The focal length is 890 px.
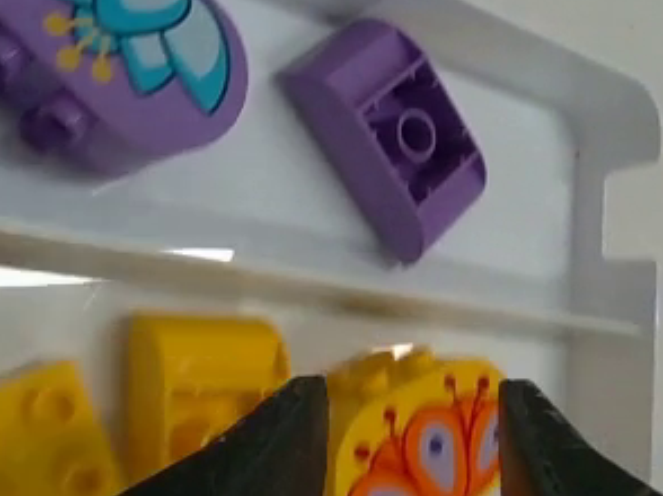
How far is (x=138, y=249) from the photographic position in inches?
7.22

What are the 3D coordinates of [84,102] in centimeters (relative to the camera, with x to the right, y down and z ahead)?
(-4.7, -2.8, 17.9)

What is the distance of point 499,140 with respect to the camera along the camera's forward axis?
0.939 ft

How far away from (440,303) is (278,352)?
0.05 metres

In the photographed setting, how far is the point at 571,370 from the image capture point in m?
0.29

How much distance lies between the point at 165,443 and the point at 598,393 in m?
0.15

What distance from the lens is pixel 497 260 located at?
0.28m

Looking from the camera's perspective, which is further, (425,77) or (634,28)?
(634,28)

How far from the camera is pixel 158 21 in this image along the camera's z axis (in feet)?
0.62

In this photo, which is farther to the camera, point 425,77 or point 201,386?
point 425,77

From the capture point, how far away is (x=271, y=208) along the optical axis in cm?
23.7

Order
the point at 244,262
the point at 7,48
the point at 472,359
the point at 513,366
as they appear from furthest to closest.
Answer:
1. the point at 513,366
2. the point at 472,359
3. the point at 244,262
4. the point at 7,48

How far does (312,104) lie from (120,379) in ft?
0.28

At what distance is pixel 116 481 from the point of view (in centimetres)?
18.6

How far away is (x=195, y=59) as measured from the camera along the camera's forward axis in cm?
19.3

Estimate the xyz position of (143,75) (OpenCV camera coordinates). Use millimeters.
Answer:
(-37, -34, 186)

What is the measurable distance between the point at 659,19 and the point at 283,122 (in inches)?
7.46

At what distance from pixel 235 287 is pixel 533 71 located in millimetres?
123

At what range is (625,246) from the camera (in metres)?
0.32

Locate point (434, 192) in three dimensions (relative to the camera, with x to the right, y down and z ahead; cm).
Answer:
(2.8, -1.5, 23.7)

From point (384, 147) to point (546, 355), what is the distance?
99mm

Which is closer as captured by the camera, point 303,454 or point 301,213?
point 303,454

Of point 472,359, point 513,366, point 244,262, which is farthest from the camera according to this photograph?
point 513,366
